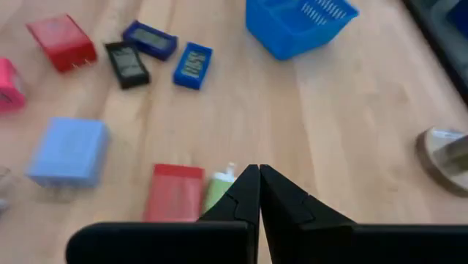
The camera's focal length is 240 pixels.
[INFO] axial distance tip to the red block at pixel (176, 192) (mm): 70
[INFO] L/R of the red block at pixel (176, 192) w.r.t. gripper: left
